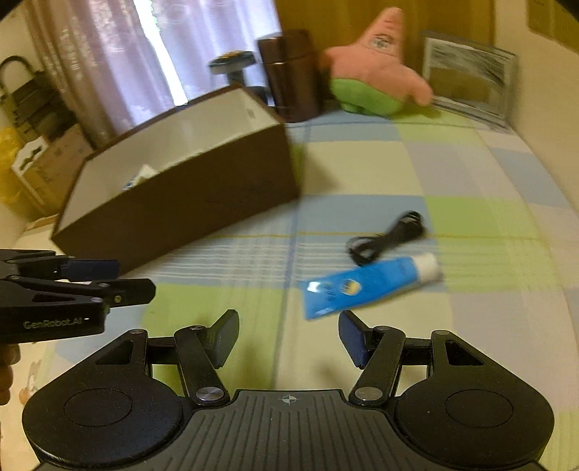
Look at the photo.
[request] hey which is further back, the spot at (415,139) or the spot at (402,307)
Use a full sentence.
[reply] Comparing the spot at (415,139) with the spot at (402,307), the object at greater depth is the spot at (415,139).
[request] Which of the spot at (291,76) and the spot at (179,267) is at the front, depth-wise? Use a full sentence.
[reply] Between the spot at (179,267) and the spot at (291,76), the nearer to the camera turns out to be the spot at (179,267).
[request] Could you estimate how far the spot at (392,216) is from the camera, in millimetres? Roughly is fine. Use a full sentence.
[reply] In this image, the depth of the spot at (392,216) is roughly 319mm.
[request] Can you tell how far the spot at (272,323) is from the camera, in millimetres? Roughly is fine. Use a full sentence.
[reply] The spot at (272,323) sits 266mm from the camera.
[request] Are the camera and the spot at (184,201) less than 700mm apart?
[reply] Yes.
[request] How far is the spot at (402,307) away from the spot at (291,76), in millimetres? Roughly is fine. Use a full sentence.
[reply] The direct distance between the spot at (402,307) and the spot at (291,76) works out to 454mm.
[request] How much distance lies between the spot at (184,201) and the spot at (179,267), point to point, in millimetres? Roughly is fine. Use a full sentence.
[reply] The distance of the spot at (184,201) from the spot at (179,267) is about 88mm.
